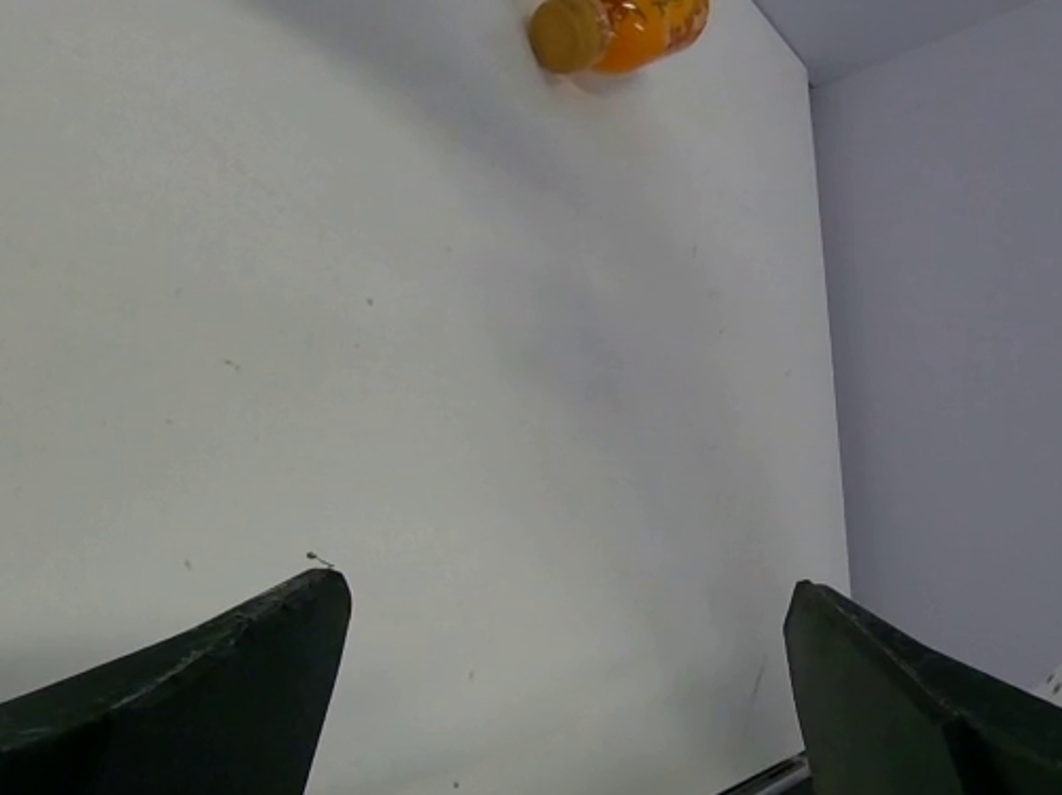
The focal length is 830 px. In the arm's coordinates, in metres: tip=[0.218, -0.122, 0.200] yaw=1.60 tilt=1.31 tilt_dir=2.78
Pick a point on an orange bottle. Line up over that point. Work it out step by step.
Orange bottle: pixel (612, 30)
Spot straight below the gripper: (77, 630)
Gap right in the image ≈ 0.221 m
Gap up in the image ≈ 0.361 m
Image right, in the arm's axes = (cos(yaw), sin(yaw)) = (cos(1.60), sin(1.60)) = (-0.029, 1.000)
Image up, in the arm's axes = (-sin(yaw), cos(yaw)) = (-1.000, -0.029)
Move = gap right × image right + gap up × image up = 0.221 × (-0.029, 1.000) + 0.361 × (-1.000, -0.029) = (-0.367, 0.211) m
Goal = tip + move = (0.218, -0.122) + (-0.367, 0.211) = (-0.149, 0.089) m
Length of the move = √((-0.367)² + 0.211²) = 0.423 m
Lined up before moving (within 0.02 m)? 0.423 ≥ 0.02, so no
